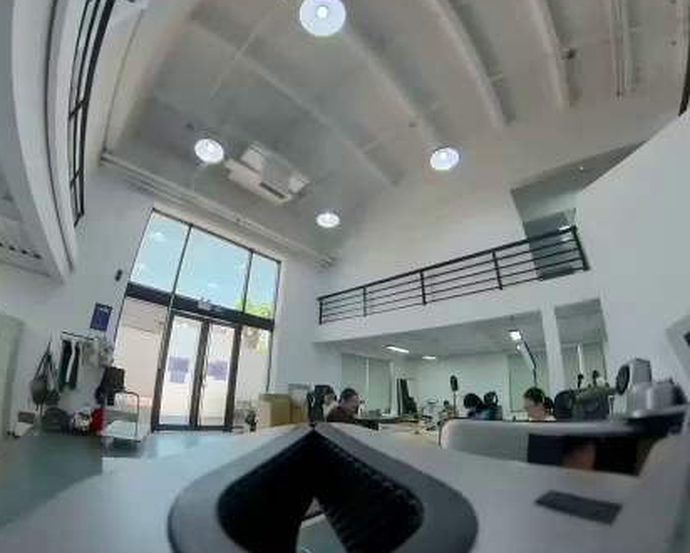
Tell me the distance between the camera and point (432, 128). Tell me briefly.
Answer: 5.05 metres.
What's the spatial distance between point (225, 255) and point (330, 171)? Tell me briefly.
Answer: About 3.25 metres, straight-line.
Now find how far point (134, 201) is from point (429, 284). Answer in a sentence.
Answer: I'd say 6.35 metres.
Depth to point (310, 170), please. Answer in a sentence.
Answer: The depth is 5.87 metres.
please estimate depth for point (429, 284)
Tell me briefly.
Answer: 5.38 metres.
From this vantage point, how far off is point (330, 171)? Answer in a sentence.
Answer: I'd estimate 5.91 metres.
Taking 10 metres as the threshold, is point (225, 255) beyond it from the camera? Yes or no?
Answer: No.
